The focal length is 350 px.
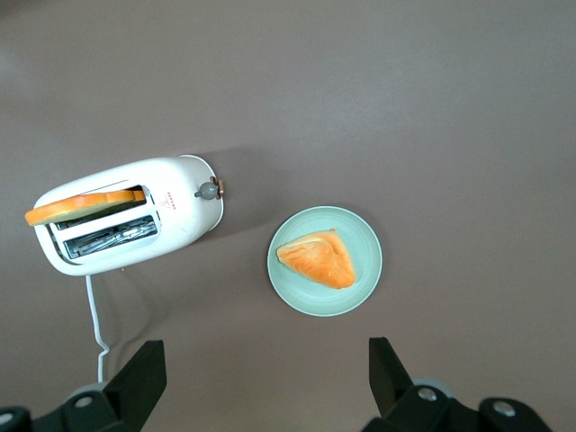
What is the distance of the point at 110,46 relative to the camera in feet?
1.88

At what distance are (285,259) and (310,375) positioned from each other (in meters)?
0.25

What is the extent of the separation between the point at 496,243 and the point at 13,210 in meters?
0.87

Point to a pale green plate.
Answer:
(364, 229)

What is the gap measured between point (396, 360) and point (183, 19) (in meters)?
0.62

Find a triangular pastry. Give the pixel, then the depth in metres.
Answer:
(317, 257), 0.582 metres

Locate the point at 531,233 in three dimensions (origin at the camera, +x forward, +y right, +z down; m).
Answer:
(0.620, 0.432, 0.030)

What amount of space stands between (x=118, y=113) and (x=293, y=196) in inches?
13.11

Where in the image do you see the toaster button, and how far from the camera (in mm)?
(209,191), 464 mm

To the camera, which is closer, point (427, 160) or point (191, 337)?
point (427, 160)

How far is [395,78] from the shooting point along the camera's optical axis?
577 millimetres

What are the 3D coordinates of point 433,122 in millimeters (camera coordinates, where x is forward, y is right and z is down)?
(589, 241, -160)

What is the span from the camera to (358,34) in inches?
22.31

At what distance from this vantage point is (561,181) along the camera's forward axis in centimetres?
60.4

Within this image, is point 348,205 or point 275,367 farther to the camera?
point 275,367

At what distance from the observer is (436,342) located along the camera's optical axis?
65.7 centimetres

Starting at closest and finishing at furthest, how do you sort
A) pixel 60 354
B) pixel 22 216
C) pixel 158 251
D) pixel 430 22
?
1. pixel 158 251
2. pixel 430 22
3. pixel 22 216
4. pixel 60 354

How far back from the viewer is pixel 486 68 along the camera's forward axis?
0.57 m

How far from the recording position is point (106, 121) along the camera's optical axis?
593 millimetres

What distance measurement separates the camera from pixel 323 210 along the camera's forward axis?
1.992 feet
